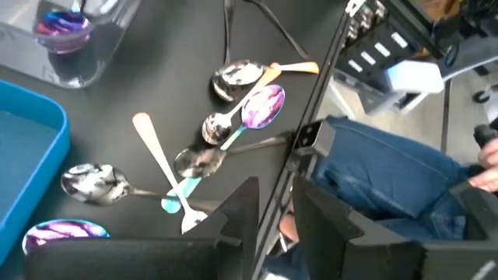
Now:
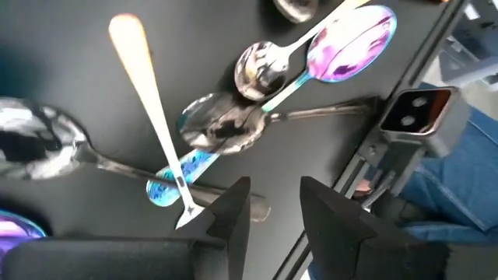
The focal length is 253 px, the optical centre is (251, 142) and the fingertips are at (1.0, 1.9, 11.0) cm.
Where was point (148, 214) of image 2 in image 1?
[164, 219]
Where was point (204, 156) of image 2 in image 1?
[192, 181]
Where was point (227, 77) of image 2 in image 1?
[197, 135]
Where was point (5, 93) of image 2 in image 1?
[80, 161]
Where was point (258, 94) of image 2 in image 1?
[216, 141]
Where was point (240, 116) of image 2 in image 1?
[208, 155]
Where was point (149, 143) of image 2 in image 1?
[159, 177]
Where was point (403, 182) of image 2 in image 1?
[310, 176]
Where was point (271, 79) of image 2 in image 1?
[222, 132]
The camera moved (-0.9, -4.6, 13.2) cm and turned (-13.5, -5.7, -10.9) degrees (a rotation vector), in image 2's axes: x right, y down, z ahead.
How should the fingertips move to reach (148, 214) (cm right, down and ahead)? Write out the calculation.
Match in image 1: (164, 219)
Lens distortion: small
With the camera's turn undone = (164, 219) rotated by (13.5, 5.7, 10.9) degrees = (187, 142)
Parallax in y = 142 - 214 = -72 px
Pixels from centre = 142 - 142 = 0 px
Depth = (focal length * move down - pixels from centre * move ahead) / parallax = (253 * (-4.6) - 0 * 13.2) / (-72) = (-1163.8 - 0) / (-72) = -1163.8 / (-72) = 16.2 cm
Right of the camera = (x - centre x) * depth / focal length = (148 - 251) * 16.2 / 253 = -6.6 cm
Down from the camera = (y - centre y) * depth / focal length = (214 - 142) * 16.2 / 253 = 4.6 cm
Offset = (right, down, depth) - fingertips = (-6.6, 4.6, 16.2) - (1.0, 1.9, 11.0) = (-7.6, 2.7, 5.2) cm
Between the fingers? no
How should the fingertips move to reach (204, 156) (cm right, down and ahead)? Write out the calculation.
Match in image 1: (192, 181)
Lens distortion: small
With the camera's turn undone = (192, 181) rotated by (13.5, 5.7, 10.9) degrees = (218, 112)
Parallax in y = 112 - 156 = -44 px
Pixels from centre = 112 - 142 = -30 px
Depth = (focal length * move down - pixels from centre * move ahead) / parallax = (253 * (-4.6) - (-30) * 13.2) / (-44) = (-1163.8 - (-396)) / (-44) = -767.8 / (-44) = 17.4 cm
Right of the camera = (x - centre x) * depth / focal length = (204 - 251) * 17.4 / 253 = -3.2 cm
Down from the camera = (y - centre y) * depth / focal length = (156 - 142) * 17.4 / 253 = 1.0 cm
Offset = (right, down, depth) - fingertips = (-3.2, 1.0, 17.4) - (1.0, 1.9, 11.0) = (-4.2, -0.9, 6.4) cm
Between the fingers? no
